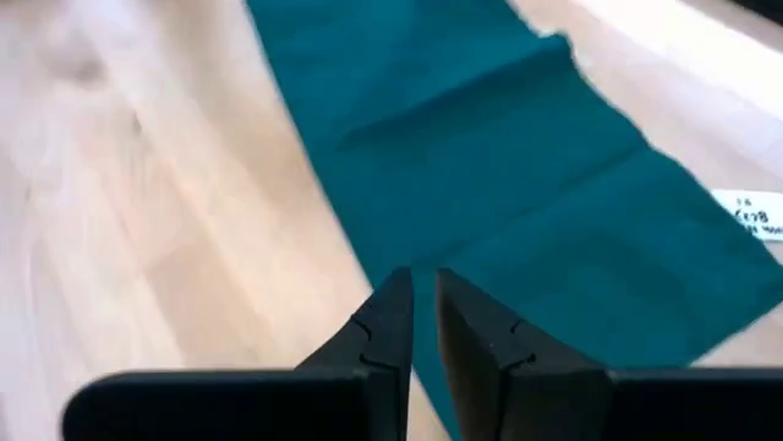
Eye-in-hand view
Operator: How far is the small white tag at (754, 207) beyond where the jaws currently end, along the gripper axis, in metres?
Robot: around 0.155 m
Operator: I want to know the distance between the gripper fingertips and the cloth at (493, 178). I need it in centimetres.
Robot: around 19.0 cm
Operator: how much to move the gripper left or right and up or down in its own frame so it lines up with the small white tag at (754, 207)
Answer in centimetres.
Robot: 23.2 cm right and 2.8 cm down
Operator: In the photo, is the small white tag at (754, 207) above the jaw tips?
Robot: yes
